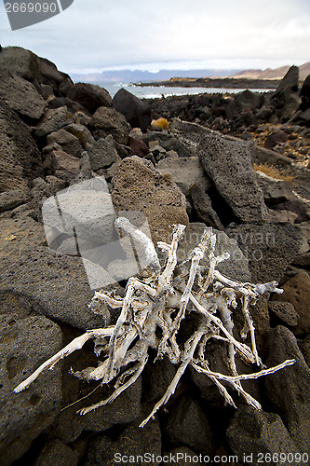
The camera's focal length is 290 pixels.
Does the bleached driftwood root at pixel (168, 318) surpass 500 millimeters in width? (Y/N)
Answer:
Y.
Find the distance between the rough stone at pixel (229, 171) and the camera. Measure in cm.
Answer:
It's 151.7 centimeters away.
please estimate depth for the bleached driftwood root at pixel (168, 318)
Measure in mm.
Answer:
Estimated at 783 millimeters.
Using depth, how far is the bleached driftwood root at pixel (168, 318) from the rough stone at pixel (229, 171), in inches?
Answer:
Roughly 38.8 inches in a straight line.
